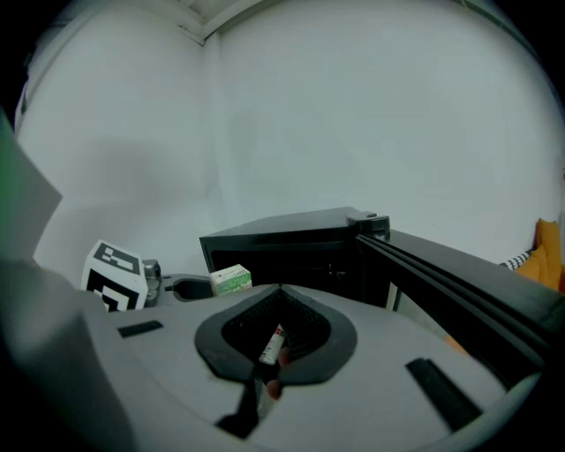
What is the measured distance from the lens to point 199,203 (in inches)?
25.59

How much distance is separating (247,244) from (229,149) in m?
0.597

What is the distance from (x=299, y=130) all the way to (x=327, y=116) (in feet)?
0.416

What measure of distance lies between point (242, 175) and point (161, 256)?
20.74 inches

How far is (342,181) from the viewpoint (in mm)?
464

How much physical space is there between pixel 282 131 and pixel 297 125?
0.066 m

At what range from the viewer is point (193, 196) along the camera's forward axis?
62.5 centimetres

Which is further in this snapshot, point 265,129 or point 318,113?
point 265,129

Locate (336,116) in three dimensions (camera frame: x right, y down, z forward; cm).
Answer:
(21.0, -40.8, 41.3)

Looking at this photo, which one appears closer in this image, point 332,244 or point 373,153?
point 332,244

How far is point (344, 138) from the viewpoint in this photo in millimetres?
423

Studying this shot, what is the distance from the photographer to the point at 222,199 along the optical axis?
0.633m

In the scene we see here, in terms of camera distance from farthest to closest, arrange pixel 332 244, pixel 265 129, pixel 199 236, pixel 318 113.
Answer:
pixel 199 236
pixel 265 129
pixel 318 113
pixel 332 244

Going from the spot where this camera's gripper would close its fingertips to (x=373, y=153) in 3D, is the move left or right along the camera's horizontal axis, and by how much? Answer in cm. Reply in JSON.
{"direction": "right", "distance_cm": 33.9}

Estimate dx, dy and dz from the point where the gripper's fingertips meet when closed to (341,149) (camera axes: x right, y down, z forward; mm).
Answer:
(227, -327, 332)

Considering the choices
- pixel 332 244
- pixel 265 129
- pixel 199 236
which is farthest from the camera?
pixel 199 236

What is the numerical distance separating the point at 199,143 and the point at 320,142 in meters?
0.668

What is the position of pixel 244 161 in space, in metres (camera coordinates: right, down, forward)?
(-0.181, -0.297, 0.597)

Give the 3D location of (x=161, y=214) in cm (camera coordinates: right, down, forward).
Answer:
(-53.6, -3.8, 46.8)

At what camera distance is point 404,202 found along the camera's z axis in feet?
1.265

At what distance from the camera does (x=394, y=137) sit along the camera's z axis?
13.72 inches

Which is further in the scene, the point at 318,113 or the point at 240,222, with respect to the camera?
the point at 240,222

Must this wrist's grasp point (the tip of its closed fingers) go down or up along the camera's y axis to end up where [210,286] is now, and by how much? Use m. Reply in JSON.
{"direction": "down", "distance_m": 0.050}

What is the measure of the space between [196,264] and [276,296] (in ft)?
2.253

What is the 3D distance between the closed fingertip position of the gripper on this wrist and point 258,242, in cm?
13.4

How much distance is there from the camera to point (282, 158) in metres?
0.533

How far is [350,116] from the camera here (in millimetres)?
392
